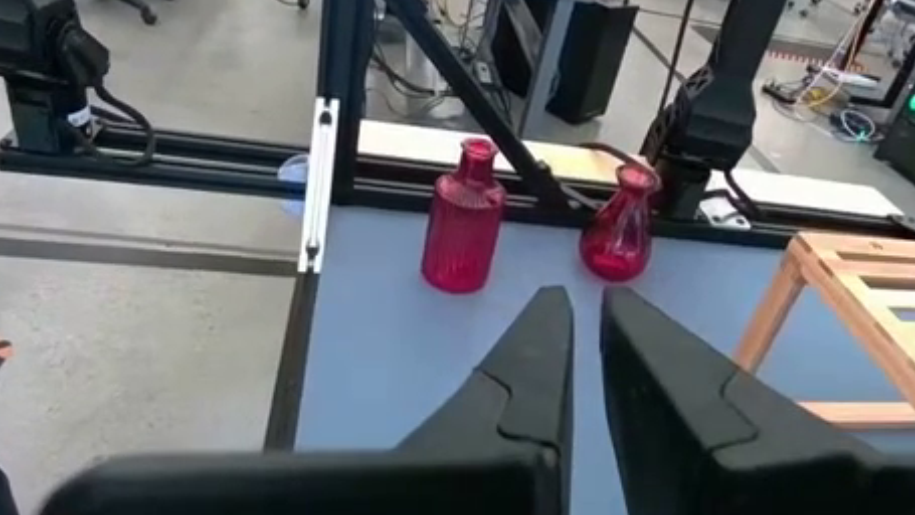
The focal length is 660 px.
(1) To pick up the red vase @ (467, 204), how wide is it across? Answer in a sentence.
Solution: My estimate is 56 millimeters.
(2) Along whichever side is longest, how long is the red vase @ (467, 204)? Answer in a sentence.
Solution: My estimate is 128 millimeters.
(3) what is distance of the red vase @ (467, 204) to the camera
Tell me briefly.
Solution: Looks like 511 millimeters.
